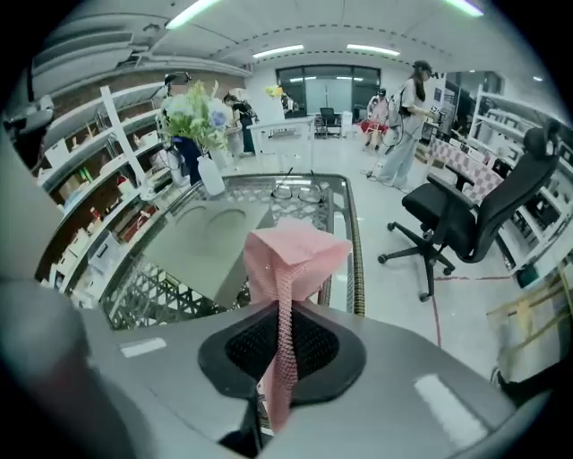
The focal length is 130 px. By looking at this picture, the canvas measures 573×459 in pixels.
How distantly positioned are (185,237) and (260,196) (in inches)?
9.32

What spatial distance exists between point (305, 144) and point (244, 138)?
7.784 ft

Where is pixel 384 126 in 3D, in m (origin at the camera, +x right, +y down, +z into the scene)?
(2.073, -2.228, 2.046)

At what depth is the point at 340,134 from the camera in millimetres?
3742

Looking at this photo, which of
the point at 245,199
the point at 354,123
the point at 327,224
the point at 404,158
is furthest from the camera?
the point at 354,123

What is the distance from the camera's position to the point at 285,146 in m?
1.222

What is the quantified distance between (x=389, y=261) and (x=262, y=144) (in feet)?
5.178

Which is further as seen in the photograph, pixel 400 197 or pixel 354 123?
pixel 354 123

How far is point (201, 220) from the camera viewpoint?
25.4 centimetres

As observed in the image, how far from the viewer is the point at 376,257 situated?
0.894 meters

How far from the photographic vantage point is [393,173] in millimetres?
1457

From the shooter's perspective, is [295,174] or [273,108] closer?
[295,174]

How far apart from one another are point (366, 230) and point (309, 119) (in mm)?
1112

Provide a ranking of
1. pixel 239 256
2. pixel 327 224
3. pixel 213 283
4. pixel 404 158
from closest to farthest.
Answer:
pixel 213 283 < pixel 239 256 < pixel 327 224 < pixel 404 158

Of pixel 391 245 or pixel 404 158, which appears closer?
pixel 391 245

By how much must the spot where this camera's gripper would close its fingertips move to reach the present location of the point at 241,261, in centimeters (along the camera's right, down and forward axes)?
(-5.9, -1.0, 8.4)

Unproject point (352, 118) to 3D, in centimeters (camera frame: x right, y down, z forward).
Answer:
(216.3, -372.6, 340.5)

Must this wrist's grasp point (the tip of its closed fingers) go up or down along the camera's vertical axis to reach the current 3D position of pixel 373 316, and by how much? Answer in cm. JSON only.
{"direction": "down", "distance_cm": 44.7}

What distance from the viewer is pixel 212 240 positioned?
212mm

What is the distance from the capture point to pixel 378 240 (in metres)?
0.990

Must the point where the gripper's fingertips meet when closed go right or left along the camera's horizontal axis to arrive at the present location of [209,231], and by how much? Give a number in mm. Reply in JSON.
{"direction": "left", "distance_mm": 133}

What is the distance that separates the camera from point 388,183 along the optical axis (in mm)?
1531

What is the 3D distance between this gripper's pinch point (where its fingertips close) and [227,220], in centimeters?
18.4

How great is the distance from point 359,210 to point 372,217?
15.4 centimetres

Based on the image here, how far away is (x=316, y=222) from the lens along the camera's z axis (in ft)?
0.958

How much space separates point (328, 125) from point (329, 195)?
4680 millimetres

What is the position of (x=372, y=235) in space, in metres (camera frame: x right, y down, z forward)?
(0.734, 0.027, 1.033)
